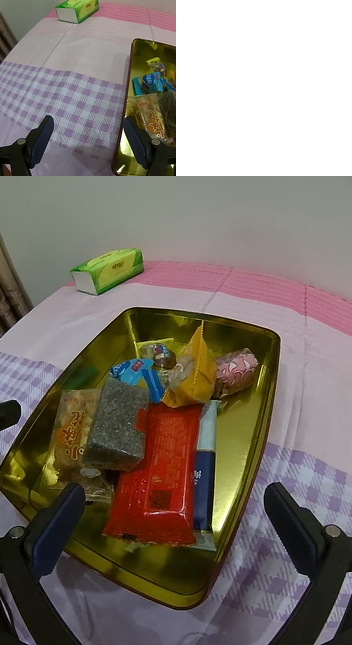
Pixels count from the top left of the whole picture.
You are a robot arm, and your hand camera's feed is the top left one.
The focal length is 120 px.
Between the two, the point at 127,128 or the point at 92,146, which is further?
the point at 92,146

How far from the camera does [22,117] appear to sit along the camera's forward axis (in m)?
0.205

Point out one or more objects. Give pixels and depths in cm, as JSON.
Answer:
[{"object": "green tissue pack", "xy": [77, 8], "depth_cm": 30.4}]

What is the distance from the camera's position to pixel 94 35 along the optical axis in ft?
0.989

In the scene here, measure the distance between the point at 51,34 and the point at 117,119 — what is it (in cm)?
30.4

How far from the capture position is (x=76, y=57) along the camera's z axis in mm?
263

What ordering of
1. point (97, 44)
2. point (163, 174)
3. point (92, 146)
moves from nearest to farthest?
point (163, 174) → point (92, 146) → point (97, 44)

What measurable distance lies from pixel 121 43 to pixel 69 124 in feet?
0.727

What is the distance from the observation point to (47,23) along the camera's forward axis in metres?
0.382

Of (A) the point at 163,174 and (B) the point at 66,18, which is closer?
(A) the point at 163,174

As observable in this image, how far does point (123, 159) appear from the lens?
0.486 ft

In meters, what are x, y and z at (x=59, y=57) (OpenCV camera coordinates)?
(-0.068, -0.072, 0.272)

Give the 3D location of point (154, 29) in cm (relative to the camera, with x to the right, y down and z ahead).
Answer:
(20.4, -17.7, 29.7)

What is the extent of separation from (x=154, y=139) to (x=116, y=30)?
1.008 feet

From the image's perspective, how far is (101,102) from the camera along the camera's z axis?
0.204m

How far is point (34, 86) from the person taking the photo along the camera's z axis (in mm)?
237

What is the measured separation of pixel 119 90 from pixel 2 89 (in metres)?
0.270

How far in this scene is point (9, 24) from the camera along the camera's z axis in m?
0.687
